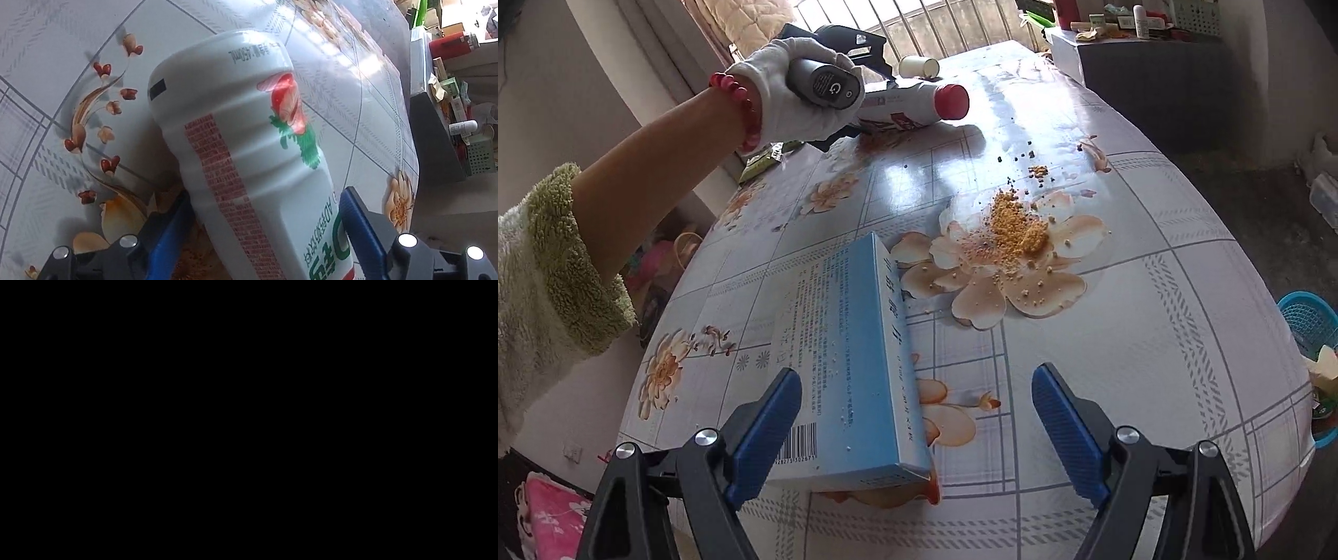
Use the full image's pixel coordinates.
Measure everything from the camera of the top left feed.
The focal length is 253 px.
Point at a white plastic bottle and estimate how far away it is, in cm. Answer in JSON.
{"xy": [251, 163], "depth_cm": 8.3}
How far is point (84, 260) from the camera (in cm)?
6.3
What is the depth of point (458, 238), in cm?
104.6
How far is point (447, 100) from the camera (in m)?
0.699
